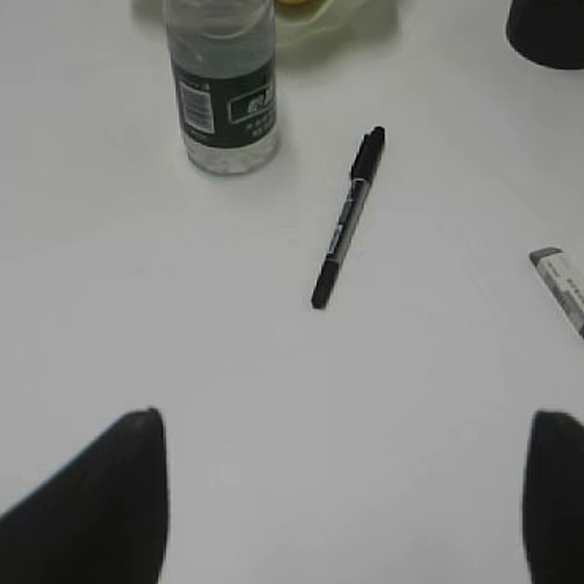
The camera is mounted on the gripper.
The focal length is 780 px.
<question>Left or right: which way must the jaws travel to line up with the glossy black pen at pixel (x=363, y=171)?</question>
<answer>right</answer>
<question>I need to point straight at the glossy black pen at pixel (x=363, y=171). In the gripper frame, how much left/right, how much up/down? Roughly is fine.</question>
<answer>right: 2 centimetres / down: 5 centimetres</answer>
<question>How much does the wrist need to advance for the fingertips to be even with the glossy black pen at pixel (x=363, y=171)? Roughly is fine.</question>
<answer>approx. 36 centimetres</answer>
